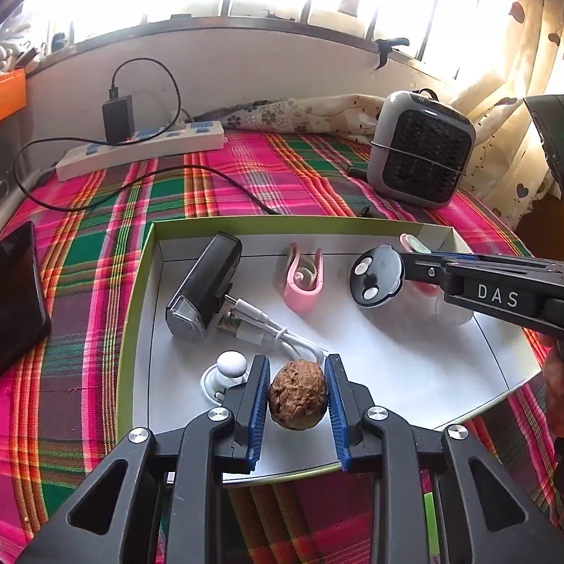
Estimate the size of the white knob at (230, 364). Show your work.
True size ≈ 1.2 cm
Endpoints: (216, 364), (247, 364)
Size in the image = 247 - 216 = 31 px
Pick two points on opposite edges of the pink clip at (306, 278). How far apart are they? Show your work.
True size ≈ 2.2 cm
Endpoints: (286, 276), (322, 281)
Size in the image = √((322 - 286)² + (281 - 276)²) = 36 px
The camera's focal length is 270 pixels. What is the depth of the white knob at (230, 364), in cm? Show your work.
Depth = focal length · true size / size in the image = 270 · 1.2 / 31 = 10.5 cm
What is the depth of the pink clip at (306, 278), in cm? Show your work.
Depth = focal length · true size / size in the image = 270 · 2.2 / 36 = 16.5 cm
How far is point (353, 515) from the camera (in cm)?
9.4
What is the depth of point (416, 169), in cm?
25.3
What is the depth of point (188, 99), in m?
0.34
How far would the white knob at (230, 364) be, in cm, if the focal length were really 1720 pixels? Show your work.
Depth = focal length · true size / size in the image = 1720 · 1.2 / 31 = 66.6 cm
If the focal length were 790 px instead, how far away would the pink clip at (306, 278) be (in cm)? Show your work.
Depth = focal length · true size / size in the image = 790 · 2.2 / 36 = 48.3 cm
